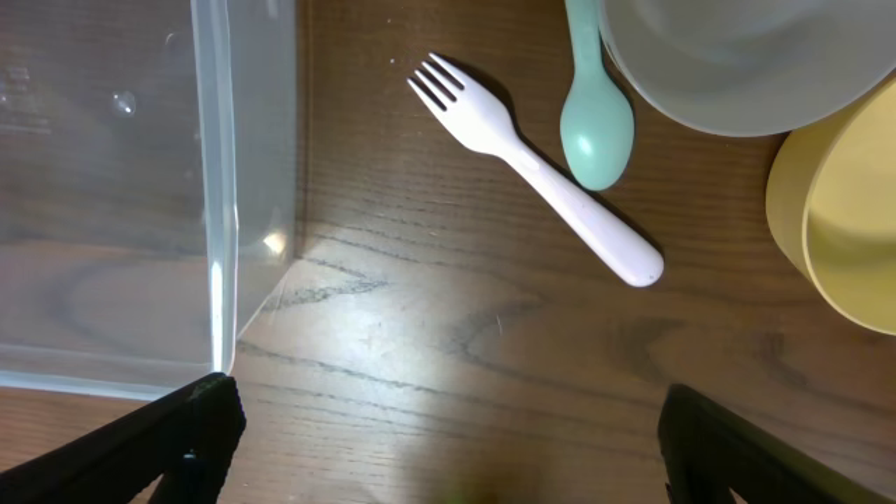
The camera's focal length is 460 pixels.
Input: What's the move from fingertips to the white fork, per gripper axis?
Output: Head 4.6cm to the right, 1.1cm up and 14.6cm forward.
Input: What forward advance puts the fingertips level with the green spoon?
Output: The green spoon is 14.5cm ahead.
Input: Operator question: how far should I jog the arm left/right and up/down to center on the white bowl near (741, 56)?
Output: Move 13.4cm to the right and 6.6cm up.
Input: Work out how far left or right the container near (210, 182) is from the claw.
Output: 12.2cm to the left, more or less.
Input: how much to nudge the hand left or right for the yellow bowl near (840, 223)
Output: Probably 19.5cm to the right.
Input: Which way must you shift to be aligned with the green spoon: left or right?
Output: Easy: right.
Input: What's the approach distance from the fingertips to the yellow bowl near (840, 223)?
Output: About 13.7cm along the axis.
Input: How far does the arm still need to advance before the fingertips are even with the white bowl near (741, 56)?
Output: 15.1cm along the approach axis.
